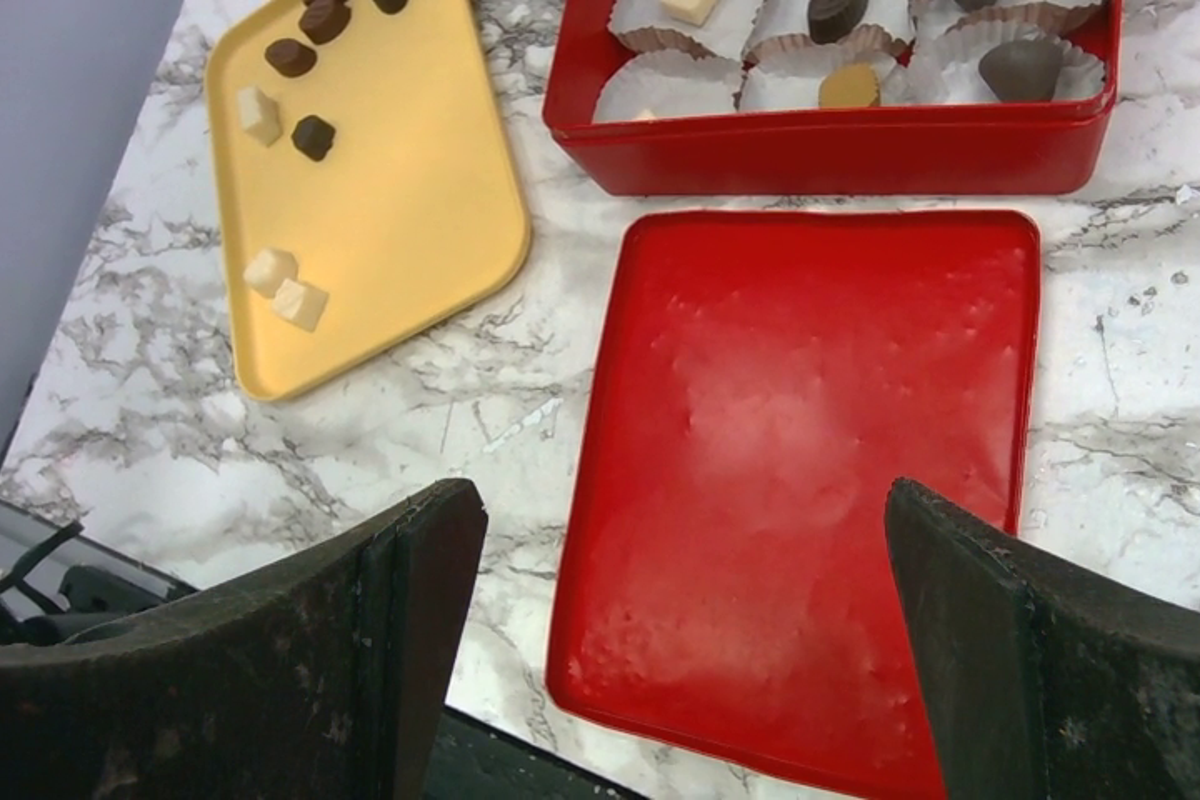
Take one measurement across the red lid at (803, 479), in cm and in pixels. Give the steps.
Real size ≈ 20.3 cm
Edge pixels: (584, 440), (1015, 518)
Apparent size = √((1015 − 584)² + (518 − 440)²) = 438 px
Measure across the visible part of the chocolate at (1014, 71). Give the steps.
Real size ≈ 3.3 cm
Edge pixels: (979, 73), (1060, 69)
Apparent size = √((1060 − 979)² + (73 − 69)²) = 81 px
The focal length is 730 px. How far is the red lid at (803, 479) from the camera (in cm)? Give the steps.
Distance = focal length × real size / apparent size = 730 × 20.3 / 438 = 33.8 cm
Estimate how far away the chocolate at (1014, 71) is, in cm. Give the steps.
Distance = focal length × real size / apparent size = 730 × 3.3 / 81 = 29.7 cm
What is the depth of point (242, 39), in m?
0.537
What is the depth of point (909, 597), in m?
0.130
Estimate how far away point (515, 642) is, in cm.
36.3
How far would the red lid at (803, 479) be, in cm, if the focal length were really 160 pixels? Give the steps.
Distance = focal length × real size / apparent size = 160 × 20.3 / 438 = 7.4 cm
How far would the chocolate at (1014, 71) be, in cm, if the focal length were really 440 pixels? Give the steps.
Distance = focal length × real size / apparent size = 440 × 3.3 / 81 = 17.9 cm
